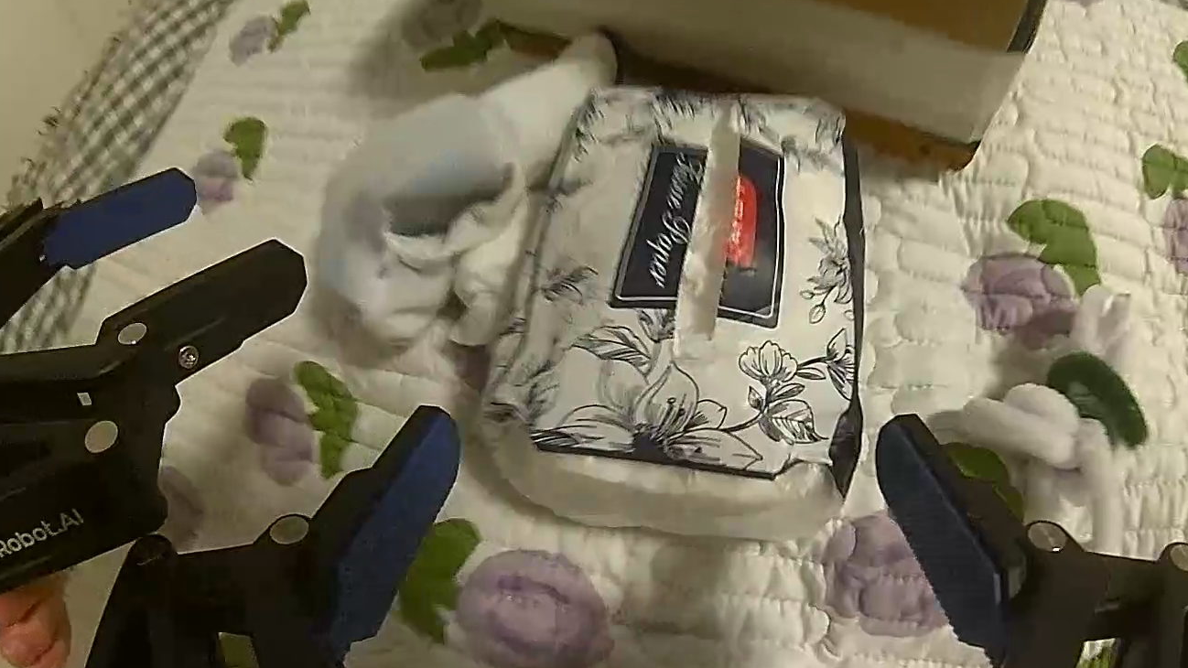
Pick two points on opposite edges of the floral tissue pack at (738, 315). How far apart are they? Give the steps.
Actual span ≈ 8.4 cm
Endpoints: (514, 301), (861, 323)
Span in the image = sqrt((861 - 514)^2 + (323 - 301)^2) = 348 px
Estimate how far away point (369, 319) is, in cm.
14.5
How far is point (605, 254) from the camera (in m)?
0.129
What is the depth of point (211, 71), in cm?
27.6
